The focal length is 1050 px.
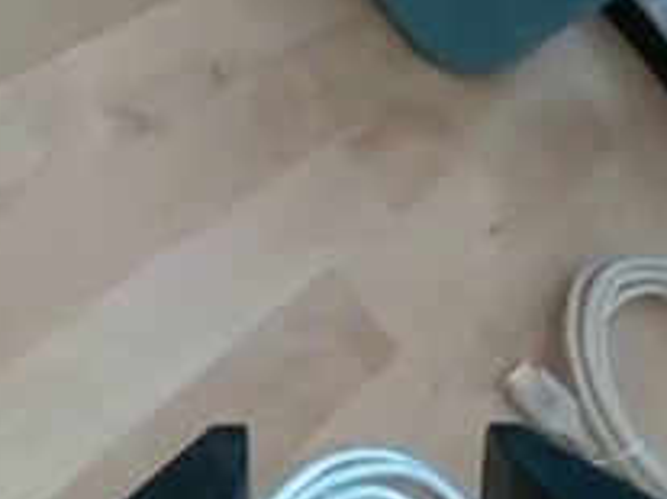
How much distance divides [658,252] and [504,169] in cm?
10.4

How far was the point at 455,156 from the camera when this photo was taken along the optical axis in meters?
0.525

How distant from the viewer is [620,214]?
571 millimetres

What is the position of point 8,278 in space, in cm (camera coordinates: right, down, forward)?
(-12.1, 1.1, 38.1)

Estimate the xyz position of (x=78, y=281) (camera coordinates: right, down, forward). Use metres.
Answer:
(-0.098, 0.012, 0.395)

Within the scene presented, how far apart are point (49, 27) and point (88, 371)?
0.498ft

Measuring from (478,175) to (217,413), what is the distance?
0.653 feet

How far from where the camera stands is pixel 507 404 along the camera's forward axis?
18.79 inches

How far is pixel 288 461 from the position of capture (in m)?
0.409

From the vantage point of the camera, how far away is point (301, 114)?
486 mm

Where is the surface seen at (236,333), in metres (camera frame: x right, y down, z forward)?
(-0.040, 0.034, 0.421)

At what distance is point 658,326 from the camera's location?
21.53 inches

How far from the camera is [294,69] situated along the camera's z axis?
495 millimetres

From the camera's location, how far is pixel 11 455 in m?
0.355

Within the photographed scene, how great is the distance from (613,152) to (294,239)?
0.223m

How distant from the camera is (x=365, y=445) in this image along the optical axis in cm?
42.8

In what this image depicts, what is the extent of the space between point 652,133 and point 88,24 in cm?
33.5
